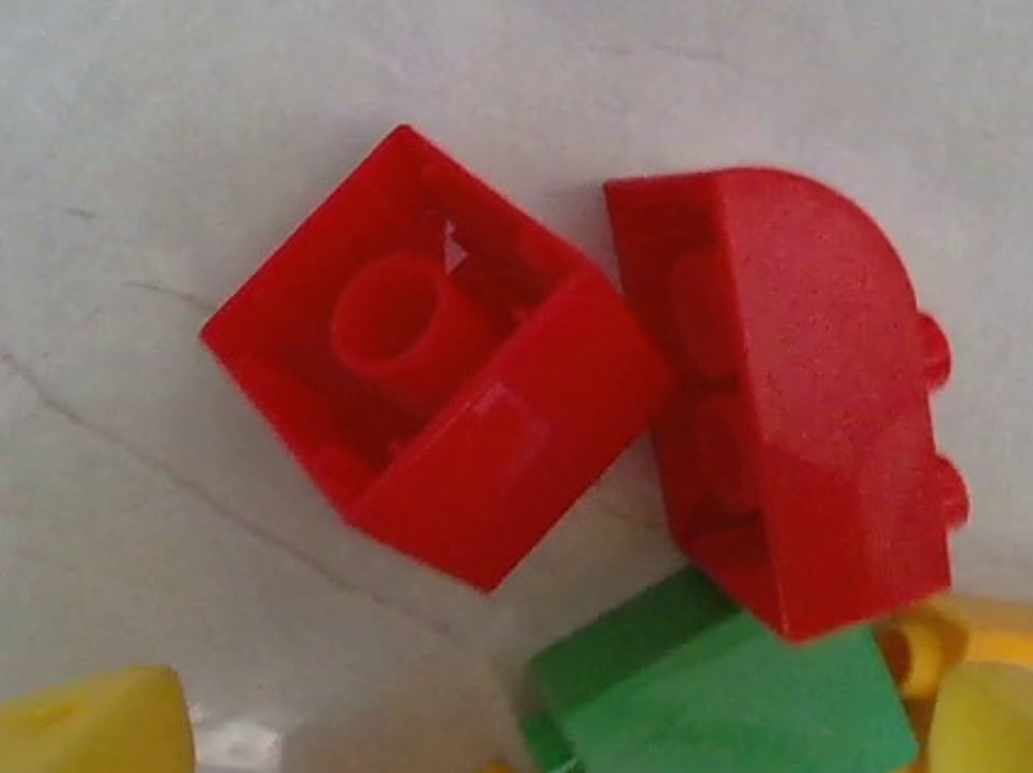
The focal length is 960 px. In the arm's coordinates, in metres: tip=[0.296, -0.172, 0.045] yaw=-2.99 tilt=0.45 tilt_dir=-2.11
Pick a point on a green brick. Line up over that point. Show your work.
Green brick: at (713, 730)
Going straight down, the gripper lands at: (495, 617)
Offset right in the picture ≈ 0.022 m
Offset up in the picture ≈ -0.009 m
Picture right, in the arm's axes = (cos(yaw), sin(yaw)) = (cos(-2.99), sin(-2.99)) = (-0.989, -0.151)
Picture up, in the arm's axes = (-sin(yaw), cos(yaw)) = (0.151, -0.989)
Move = offset right × picture right + offset up × picture up = 0.022 × (-0.989, -0.151) + (-0.009) × (0.151, -0.989) = (-0.023, 0.006) m
Target = tip + move = (0.296, -0.172) + (-0.023, 0.006) = (0.273, -0.166) m
Distance to move = √((-0.023)² + 0.006²) = 0.024 m
Lined up before moving (within 0.02 m)? 0.024 ≥ 0.02, so no
